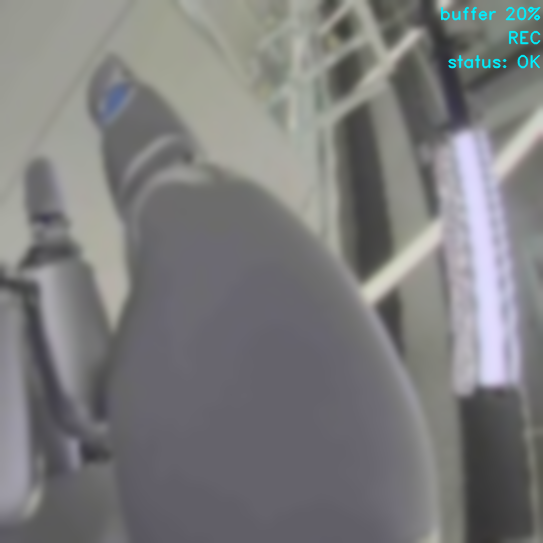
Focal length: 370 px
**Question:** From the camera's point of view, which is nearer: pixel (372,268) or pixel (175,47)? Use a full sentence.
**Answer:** Of pixel (372,268) and pixel (175,47), nearest the camera position is pixel (175,47).

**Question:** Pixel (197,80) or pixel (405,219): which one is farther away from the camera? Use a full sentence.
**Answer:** Between pixel (197,80) and pixel (405,219), the greater distance from the camera belongs to pixel (405,219).

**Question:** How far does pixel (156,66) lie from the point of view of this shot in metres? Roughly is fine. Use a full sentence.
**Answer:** From where the picture was taken, pixel (156,66) is about 1.1m away.

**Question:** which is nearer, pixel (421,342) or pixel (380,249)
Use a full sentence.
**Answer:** In this photo, of pixel (421,342) and pixel (380,249), the one closer to the camera is pixel (421,342).

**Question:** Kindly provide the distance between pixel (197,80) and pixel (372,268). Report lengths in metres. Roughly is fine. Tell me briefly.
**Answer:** The distance separating pixel (197,80) and pixel (372,268) is roughly 1.7m.

